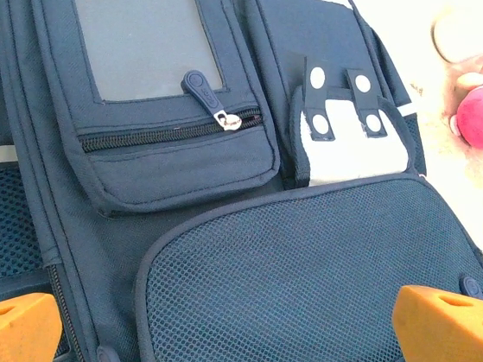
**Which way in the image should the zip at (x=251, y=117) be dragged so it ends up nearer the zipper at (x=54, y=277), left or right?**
left

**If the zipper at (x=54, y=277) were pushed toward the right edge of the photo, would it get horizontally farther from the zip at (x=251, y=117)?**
no

